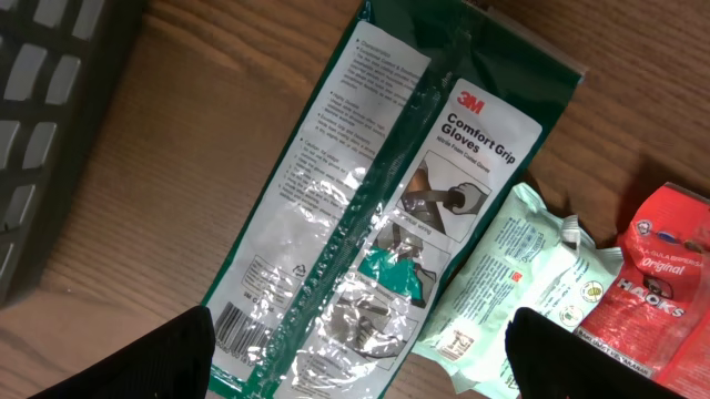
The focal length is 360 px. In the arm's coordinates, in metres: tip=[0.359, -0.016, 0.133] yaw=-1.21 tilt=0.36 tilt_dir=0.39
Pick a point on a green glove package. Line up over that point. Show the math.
Green glove package: at (437, 103)
Going straight down, the gripper lands at: (358, 234)
Offset right in the image ≈ 0.045 m
Offset up in the image ≈ 0.078 m
Image right, in the arm's axes = (cos(yaw), sin(yaw)) = (cos(-1.21), sin(-1.21)) = (0.353, -0.936)
Image up, in the arm's axes = (-sin(yaw), cos(yaw)) = (0.936, 0.353)
Move = offset right × image right + offset up × image up = 0.045 × (0.353, -0.936) + 0.078 × (0.936, 0.353) = (0.089, -0.015) m
New position = tip + move = (0.359, -0.016) + (0.089, -0.015) = (0.448, -0.031) m
Distance to move = √(0.089² + (-0.015)²) = 0.090 m
Lined up already (within 0.02 m)? 0.090 ≥ 0.02, so no
